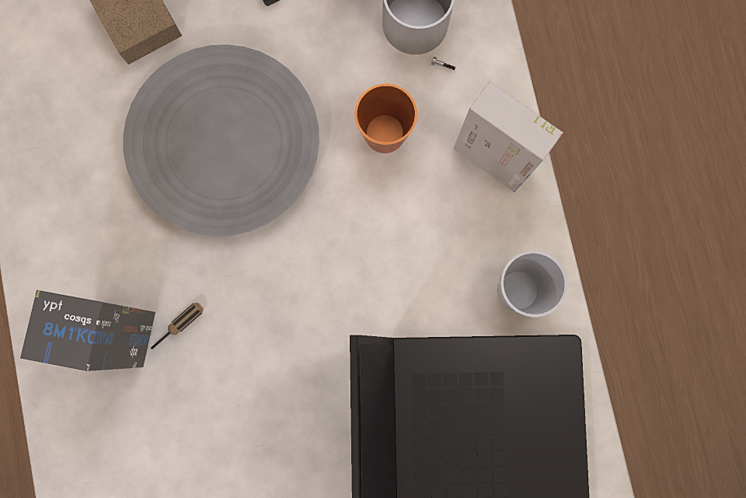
[request] In this picture, how far from the camera is the cup @ (x=532, y=284)? I need it in millimetres. A rough figure will do. Number only.
[reply] 1005
[request] How far from the camera would you say the box @ (x=86, y=333) is? I need it in millimetres. A rough figure will do. Number only.
[reply] 802
[request] Taking 2100 millimetres as the threshold, is the spot at (x=437, y=407) beyond it from the camera? Write 1 for yes and 0 for no.
[reply] 0
